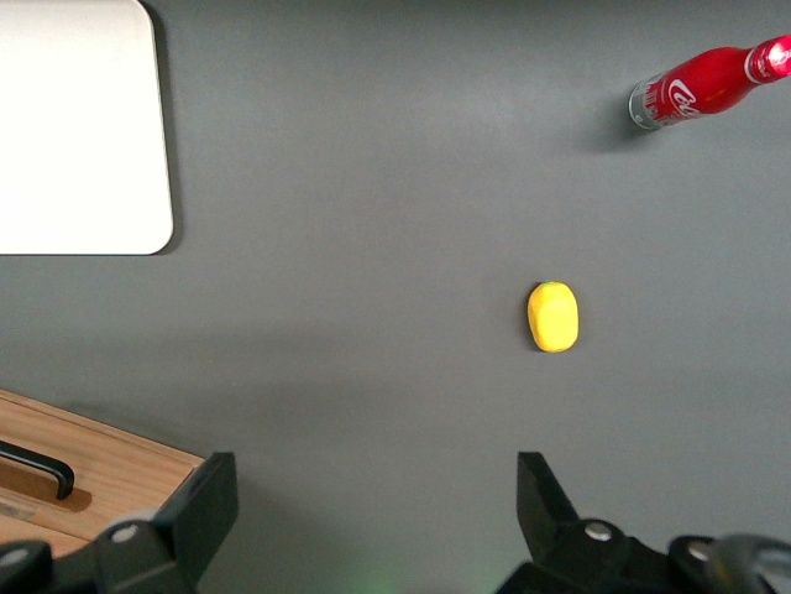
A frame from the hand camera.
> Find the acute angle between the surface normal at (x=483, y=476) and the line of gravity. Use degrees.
0
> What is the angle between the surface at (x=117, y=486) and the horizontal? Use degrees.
83
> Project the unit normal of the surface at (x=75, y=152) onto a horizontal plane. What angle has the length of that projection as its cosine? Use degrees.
89
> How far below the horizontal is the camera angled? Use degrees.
78
